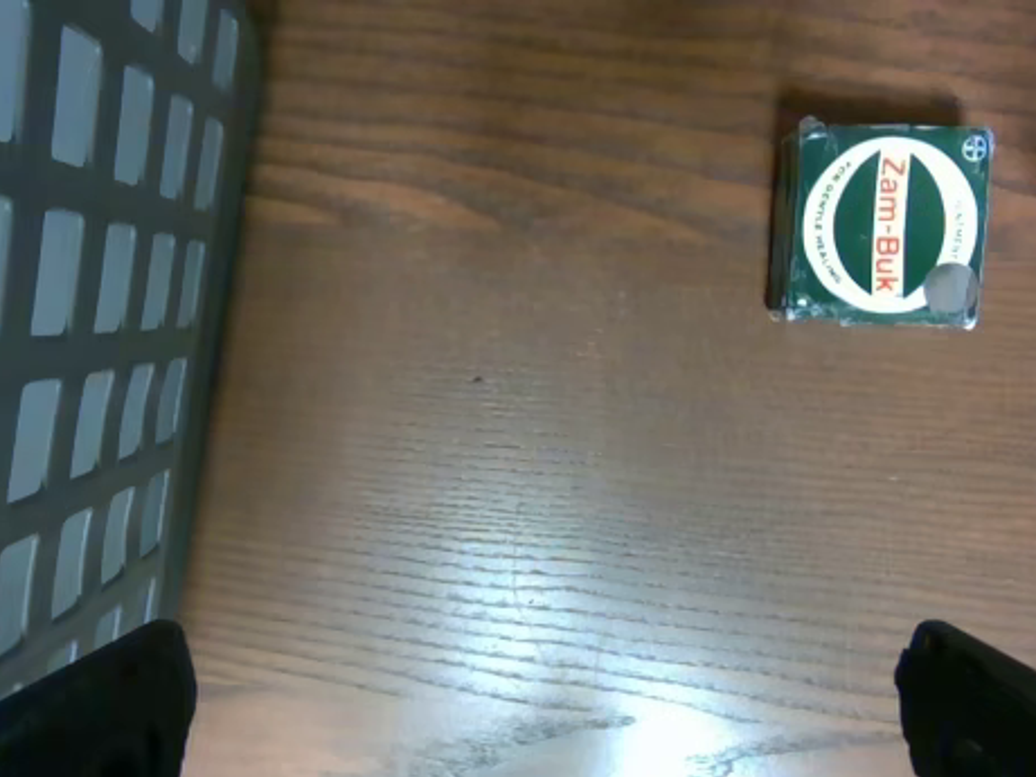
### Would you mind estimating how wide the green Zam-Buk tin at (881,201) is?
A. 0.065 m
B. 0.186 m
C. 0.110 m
A

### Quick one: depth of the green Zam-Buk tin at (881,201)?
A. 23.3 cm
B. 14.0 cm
A

